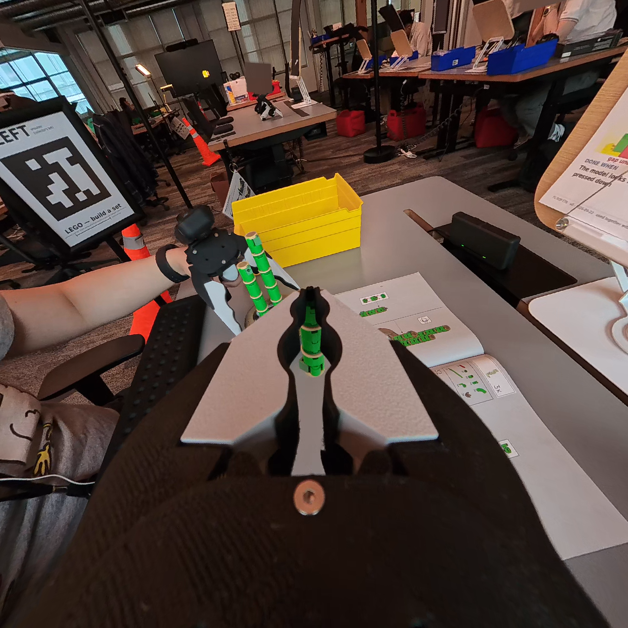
Please report the distance between the lens and the surface at [13, 269]. Measure in cm.
=> Roughly 292 cm from the viewpoint.
How much distance separates the camera from the surface at [44, 568]? Measure in cm.
=> Somewhere near 29 cm.
From this vantage point, how far off is the surface at [449, 328]? Measure in cm.
=> About 38 cm.
Assess if the surface at [611, 2] is at a larger distance from the camera than the surface at [457, 171]. (yes/no)
=> No.
I'm trying to tell which is farther from the camera, the surface at [494, 16] or the surface at [63, 332].
=> It's the surface at [494, 16].
Determine the distance from the surface at [457, 171] to the surface at [44, 568]. Measure in cm.
=> I'd say 313 cm.
